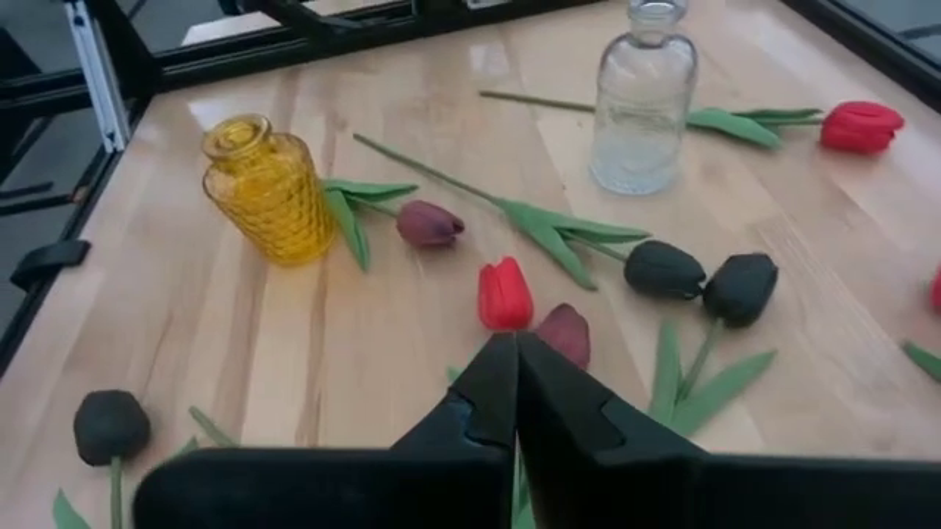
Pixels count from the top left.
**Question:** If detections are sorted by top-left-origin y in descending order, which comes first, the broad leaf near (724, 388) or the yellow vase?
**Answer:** the broad leaf

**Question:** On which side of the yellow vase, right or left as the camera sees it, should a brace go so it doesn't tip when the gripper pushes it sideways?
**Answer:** left

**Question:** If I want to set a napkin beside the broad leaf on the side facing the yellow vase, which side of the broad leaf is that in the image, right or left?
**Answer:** left

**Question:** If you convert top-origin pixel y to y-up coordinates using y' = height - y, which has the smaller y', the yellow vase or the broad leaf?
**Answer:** the broad leaf

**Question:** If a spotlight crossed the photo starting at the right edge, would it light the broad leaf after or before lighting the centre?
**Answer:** before

